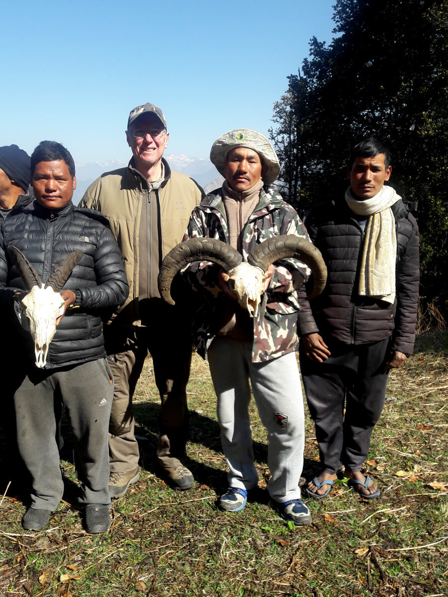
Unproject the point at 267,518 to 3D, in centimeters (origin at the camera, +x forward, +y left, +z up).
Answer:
(372, -35, -179)

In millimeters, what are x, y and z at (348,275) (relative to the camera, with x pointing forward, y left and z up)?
(3855, -1050, 196)

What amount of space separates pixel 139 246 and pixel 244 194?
3.46 feet

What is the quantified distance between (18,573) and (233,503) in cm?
166

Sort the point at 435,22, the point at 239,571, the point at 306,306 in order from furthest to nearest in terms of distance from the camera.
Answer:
the point at 435,22
the point at 306,306
the point at 239,571

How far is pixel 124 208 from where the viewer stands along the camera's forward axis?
4.01m

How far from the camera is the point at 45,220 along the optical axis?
11.5 ft

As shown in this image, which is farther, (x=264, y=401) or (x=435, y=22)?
(x=435, y=22)

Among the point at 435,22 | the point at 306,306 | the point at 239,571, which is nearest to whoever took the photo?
the point at 239,571

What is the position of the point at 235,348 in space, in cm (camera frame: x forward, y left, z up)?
(360, -9, -39)

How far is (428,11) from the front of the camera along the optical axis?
9.41 meters

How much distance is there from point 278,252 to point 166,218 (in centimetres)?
124

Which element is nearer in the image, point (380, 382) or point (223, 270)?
point (223, 270)

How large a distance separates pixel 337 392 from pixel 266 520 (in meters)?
1.25

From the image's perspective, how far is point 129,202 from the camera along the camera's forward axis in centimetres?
402

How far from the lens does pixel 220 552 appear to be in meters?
3.37

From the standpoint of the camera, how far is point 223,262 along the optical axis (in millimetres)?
3234

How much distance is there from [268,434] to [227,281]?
1342 mm

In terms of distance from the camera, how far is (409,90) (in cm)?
975

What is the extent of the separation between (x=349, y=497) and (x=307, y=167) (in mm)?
9220

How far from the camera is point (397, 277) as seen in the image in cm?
397

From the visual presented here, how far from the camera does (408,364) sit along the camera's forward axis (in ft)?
25.9
